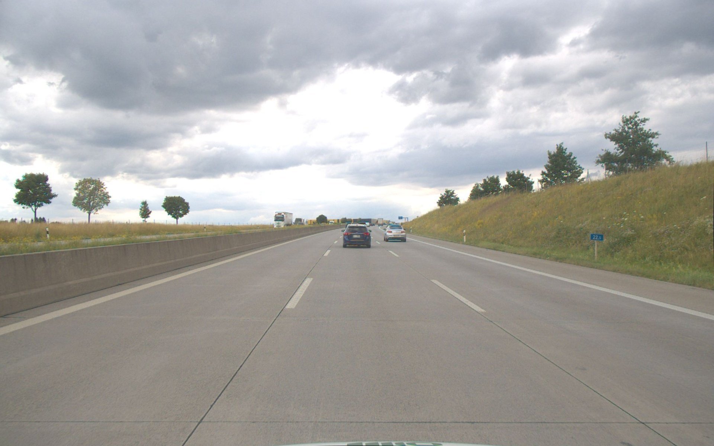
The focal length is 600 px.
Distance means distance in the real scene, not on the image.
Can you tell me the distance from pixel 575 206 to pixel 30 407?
45.0 meters

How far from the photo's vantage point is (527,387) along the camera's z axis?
5670 millimetres

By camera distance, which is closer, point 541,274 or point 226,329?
point 226,329

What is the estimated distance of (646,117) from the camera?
56.4m

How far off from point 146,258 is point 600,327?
479 inches

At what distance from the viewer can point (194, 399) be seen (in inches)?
205

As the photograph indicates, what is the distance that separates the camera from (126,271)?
14.9 meters

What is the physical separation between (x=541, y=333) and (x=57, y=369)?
6052 millimetres

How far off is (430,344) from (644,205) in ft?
102

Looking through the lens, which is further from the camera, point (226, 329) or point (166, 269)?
point (166, 269)

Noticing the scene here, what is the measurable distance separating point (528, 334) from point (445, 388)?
3272mm

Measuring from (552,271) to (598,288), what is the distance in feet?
16.8

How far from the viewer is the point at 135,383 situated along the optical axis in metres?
5.68

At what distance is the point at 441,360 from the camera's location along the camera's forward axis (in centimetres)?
668

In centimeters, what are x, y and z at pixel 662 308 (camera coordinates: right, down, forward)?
(553, 157, 1110)

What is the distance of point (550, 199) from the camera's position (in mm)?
55368

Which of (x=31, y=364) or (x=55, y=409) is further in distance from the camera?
(x=31, y=364)

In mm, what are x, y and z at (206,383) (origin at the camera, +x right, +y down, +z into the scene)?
(-1486, 1486, 5699)

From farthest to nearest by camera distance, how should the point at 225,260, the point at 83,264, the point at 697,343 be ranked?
the point at 225,260 → the point at 83,264 → the point at 697,343

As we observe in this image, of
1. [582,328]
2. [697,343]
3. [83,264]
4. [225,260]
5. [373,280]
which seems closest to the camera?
[697,343]

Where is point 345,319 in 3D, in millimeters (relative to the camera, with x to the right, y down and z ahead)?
(-273, 1501, 9464)

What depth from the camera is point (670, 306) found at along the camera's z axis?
1138 cm

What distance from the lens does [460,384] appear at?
5739 millimetres
